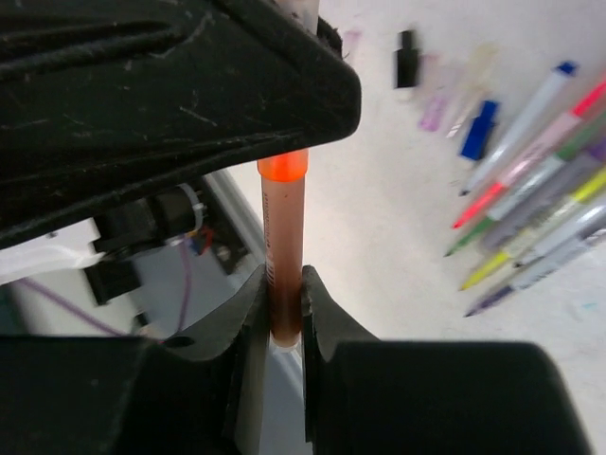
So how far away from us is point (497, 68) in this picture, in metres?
0.205m
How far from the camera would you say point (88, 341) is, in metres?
0.034m
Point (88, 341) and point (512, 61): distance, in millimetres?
236mm
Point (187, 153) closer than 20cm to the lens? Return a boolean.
true
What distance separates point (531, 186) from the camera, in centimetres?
20.3cm
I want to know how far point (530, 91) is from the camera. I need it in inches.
7.8in
